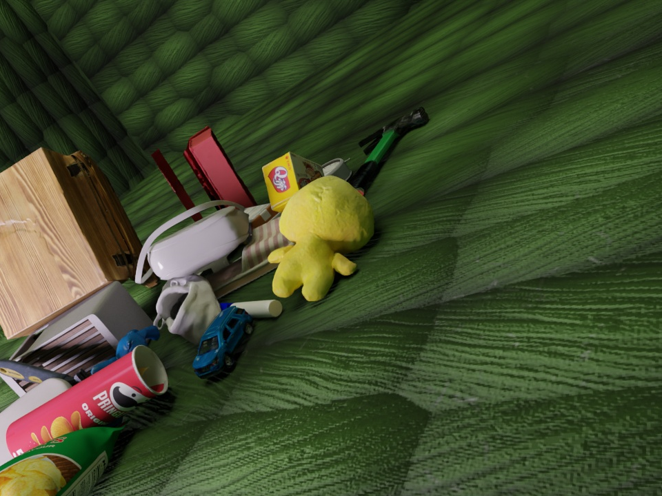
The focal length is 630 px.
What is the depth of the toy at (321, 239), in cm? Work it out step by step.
Opposite edges: (321, 177), (321, 299)
Real size ~ 16.5 cm
Apparent size = 299 - 177 = 122 px
Distance = focal length * real size / apparent size = 630 * 16.5 / 122 = 85.2 cm
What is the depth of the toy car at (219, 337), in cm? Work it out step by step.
Opposite edges: (242, 308), (201, 378)
Real size ~ 10.7 cm
Apparent size = sqrt((242 - 201)**2 + (378 - 308)**2) = 81 px
Distance = focal length * real size / apparent size = 630 * 10.7 / 81 = 83.2 cm
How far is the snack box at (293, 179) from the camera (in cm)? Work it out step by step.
Opposite edges: (271, 207), (320, 165)
Real size ~ 11.1 cm
Apparent size = sqrt((320 - 271)**2 + (207 - 165)**2) = 65 px
Distance = focal length * real size / apparent size = 630 * 11.1 / 65 = 107.6 cm
